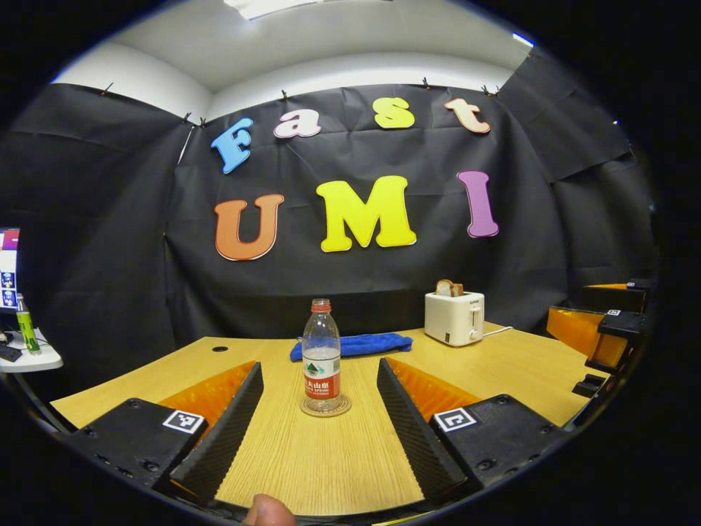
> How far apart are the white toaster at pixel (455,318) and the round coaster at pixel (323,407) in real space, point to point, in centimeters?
42.0
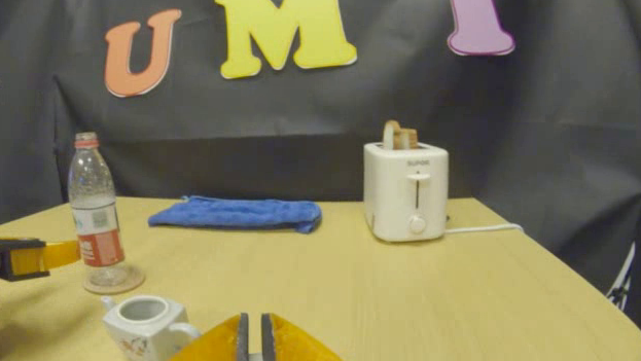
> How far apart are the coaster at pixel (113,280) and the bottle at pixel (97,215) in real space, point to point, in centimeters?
10.7
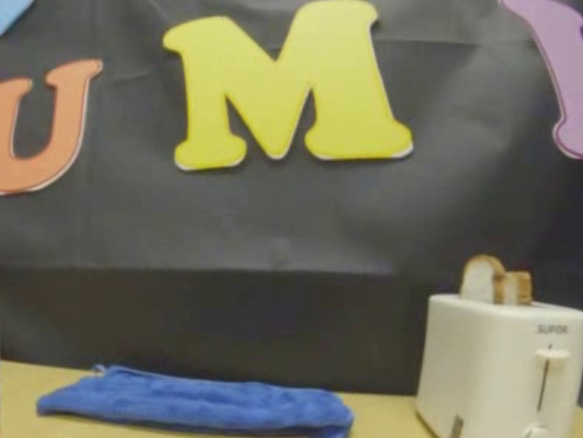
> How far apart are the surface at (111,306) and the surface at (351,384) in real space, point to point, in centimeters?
38.7
